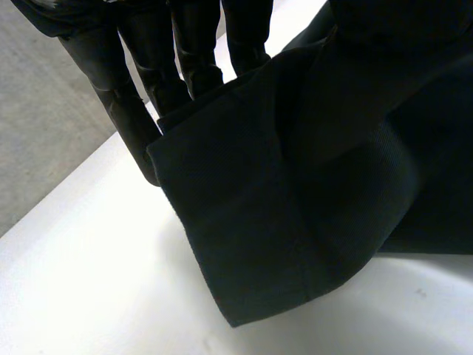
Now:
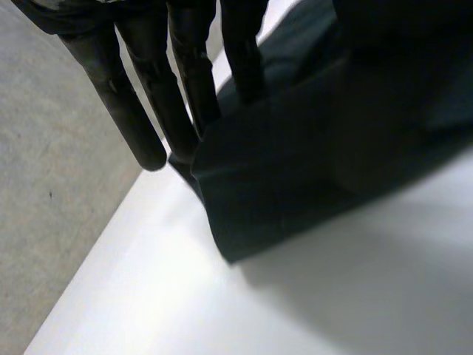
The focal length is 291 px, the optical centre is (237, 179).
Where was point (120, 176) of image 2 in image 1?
[51, 171]
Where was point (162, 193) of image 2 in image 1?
[85, 197]
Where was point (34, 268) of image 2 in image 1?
out of view
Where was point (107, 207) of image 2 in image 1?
[31, 197]
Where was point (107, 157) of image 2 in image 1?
[42, 151]
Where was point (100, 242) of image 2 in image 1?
[15, 229]
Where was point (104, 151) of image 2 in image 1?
[40, 145]
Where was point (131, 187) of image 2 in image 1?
[59, 183]
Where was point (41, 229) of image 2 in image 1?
out of view
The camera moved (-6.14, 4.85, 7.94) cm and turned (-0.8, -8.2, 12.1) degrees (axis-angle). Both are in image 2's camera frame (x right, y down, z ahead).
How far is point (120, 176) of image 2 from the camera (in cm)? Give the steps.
Match in image 1: (51, 171)
Lens distortion: small
Corrected for the turn = (51, 171) rotated by (0.8, 8.2, -12.1) degrees = (107, 200)
Shift in y = 200 - 176 = 24 px
Pixels from centre = 200 - 179 = 21 px
Depth = (focal length · move down - pixels from centre · move ahead) / shift = (291 · 4.85 - 21 · 7.94) / 24 = (1411.35 - 166.74) / 24 = 1244.61 / 24 = 51.9 cm
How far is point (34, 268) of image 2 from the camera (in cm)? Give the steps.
Match in image 1: out of view, so can't triangulate
Depth by eye ≈ 44.8 cm
